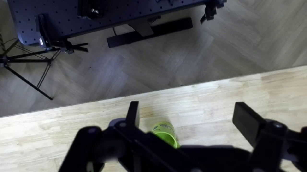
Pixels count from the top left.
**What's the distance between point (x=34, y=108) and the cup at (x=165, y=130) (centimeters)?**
134.6 centimeters

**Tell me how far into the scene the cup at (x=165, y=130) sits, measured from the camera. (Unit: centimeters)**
53.5 centimeters

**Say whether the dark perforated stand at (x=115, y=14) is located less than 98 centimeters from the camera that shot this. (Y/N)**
Y

